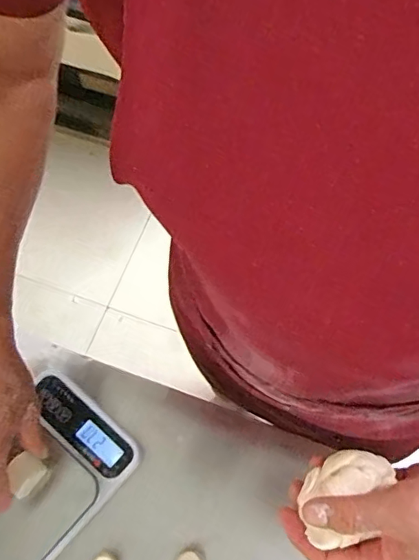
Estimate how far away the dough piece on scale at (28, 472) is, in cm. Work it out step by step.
Endpoints: (24, 451), (24, 499)
True size ≈ 4.7 cm
Size in the image = 499 - 451 = 48 px
Focal length ≈ 510 px
Depth = focal length * true size / size in the image = 510 * 4.7 / 48 = 49.9 cm
